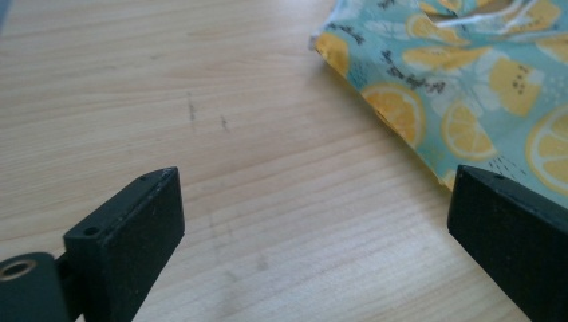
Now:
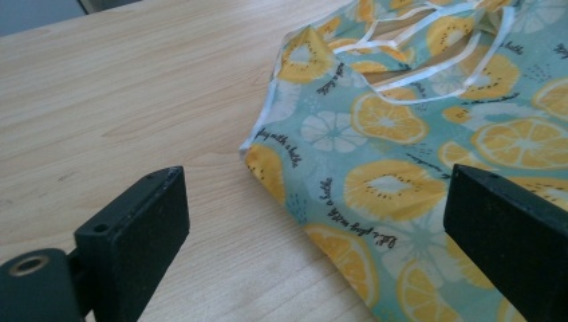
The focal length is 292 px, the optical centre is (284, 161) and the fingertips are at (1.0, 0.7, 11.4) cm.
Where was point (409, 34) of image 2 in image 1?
out of view
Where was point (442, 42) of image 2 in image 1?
out of view
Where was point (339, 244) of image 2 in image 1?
[393, 100]
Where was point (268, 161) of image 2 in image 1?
[335, 44]
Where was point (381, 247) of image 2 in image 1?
[431, 93]
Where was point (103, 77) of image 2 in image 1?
out of view
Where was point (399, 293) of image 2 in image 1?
[443, 128]
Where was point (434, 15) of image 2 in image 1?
out of view
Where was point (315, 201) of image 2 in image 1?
[376, 63]
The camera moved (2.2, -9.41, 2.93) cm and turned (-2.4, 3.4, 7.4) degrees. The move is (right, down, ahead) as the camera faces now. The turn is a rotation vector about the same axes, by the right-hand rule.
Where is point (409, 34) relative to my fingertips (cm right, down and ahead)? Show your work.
Same point in image 1: out of view, so can't triangulate
Depth: about 26.5 cm
Right of the camera: about 11.5 cm
Down from the camera: about -11.6 cm
Offset = (right, down, depth) - fingertips = (11.5, -11.6, 26.5) - (1.0, 0.7, 11.4) = (10.5, -12.3, 15.1) cm
Between the fingers? no
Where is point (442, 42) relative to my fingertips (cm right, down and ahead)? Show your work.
Same point in image 1: out of view, so can't triangulate
Depth: about 26.1 cm
Right of the camera: about 14.3 cm
Down from the camera: about -10.7 cm
Offset = (right, down, depth) - fingertips = (14.3, -10.7, 26.1) - (1.0, 0.7, 11.4) = (13.3, -11.4, 14.7) cm
Between the fingers? no
